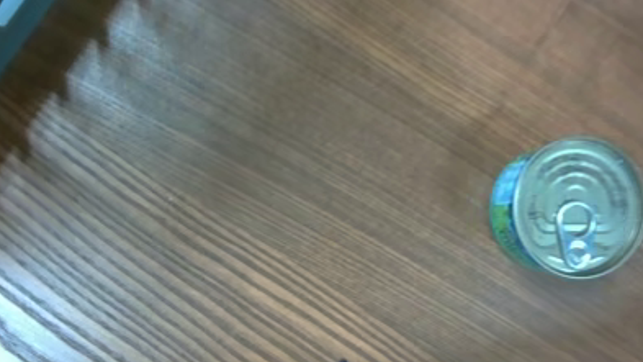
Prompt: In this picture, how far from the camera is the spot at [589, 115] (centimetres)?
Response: 32.3 cm.

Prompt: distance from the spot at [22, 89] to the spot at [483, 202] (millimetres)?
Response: 267 mm.

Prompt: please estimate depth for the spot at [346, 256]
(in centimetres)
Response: 30.1 cm.

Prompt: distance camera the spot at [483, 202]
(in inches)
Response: 12.3 in.

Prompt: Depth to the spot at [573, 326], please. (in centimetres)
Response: 31.1 cm.

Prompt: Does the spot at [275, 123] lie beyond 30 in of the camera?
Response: No.

